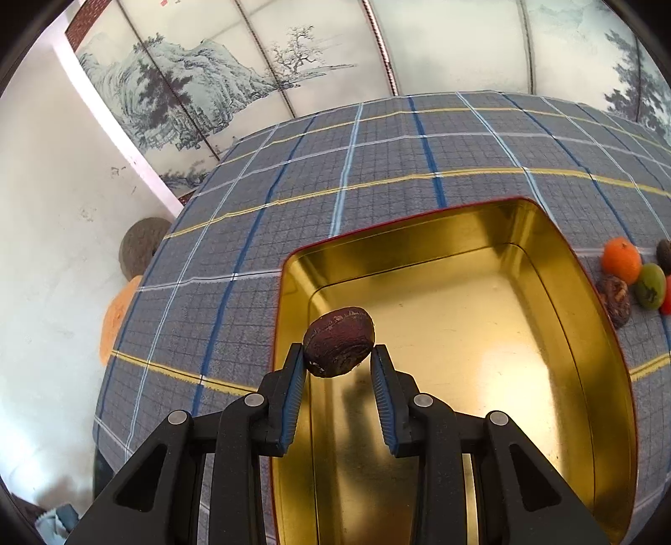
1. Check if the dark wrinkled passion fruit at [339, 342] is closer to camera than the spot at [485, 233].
yes
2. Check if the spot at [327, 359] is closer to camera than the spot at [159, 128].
yes
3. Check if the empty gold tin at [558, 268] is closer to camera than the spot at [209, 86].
yes
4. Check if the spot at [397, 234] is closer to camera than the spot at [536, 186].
yes
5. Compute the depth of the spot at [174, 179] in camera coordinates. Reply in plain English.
That's 1262 mm.
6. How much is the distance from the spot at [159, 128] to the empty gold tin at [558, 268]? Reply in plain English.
1587 mm or so.
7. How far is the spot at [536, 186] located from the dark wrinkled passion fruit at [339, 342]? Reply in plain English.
About 249 mm apart.
